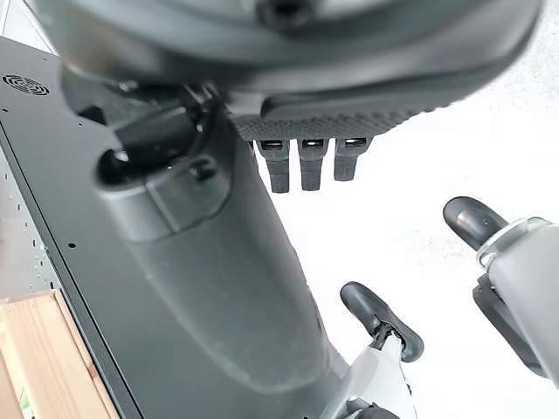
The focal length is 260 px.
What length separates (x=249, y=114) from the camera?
66 mm

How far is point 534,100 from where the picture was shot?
0.457 metres

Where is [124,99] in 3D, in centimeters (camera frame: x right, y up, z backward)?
(-3.0, 2.3, -5.2)

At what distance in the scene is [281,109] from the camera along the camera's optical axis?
6.2cm

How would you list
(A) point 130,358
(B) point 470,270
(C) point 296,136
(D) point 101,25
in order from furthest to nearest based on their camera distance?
(B) point 470,270 → (A) point 130,358 → (C) point 296,136 → (D) point 101,25

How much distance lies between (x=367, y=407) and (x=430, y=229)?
35.8 cm

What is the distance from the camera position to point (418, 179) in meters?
0.542

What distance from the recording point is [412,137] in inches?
21.40

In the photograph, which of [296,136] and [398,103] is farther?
[296,136]

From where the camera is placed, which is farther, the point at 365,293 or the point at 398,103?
the point at 365,293

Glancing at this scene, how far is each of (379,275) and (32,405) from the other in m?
0.585

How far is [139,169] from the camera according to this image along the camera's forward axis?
0.054 meters

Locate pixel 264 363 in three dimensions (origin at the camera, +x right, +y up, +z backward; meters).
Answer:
(-0.005, -0.044, -0.078)

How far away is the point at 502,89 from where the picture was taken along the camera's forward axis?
1.559ft

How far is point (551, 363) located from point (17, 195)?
28.33 inches

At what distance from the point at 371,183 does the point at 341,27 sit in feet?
1.868

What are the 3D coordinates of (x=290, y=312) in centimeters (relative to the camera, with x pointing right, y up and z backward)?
(0.3, -2.8, -7.6)

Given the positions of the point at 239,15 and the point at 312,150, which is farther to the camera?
the point at 312,150

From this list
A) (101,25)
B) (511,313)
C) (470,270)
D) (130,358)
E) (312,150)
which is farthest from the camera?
(470,270)

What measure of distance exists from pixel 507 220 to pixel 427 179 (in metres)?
0.154

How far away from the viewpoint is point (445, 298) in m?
0.529

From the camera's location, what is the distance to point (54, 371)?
1.047ft

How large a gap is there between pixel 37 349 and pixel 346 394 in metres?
0.399
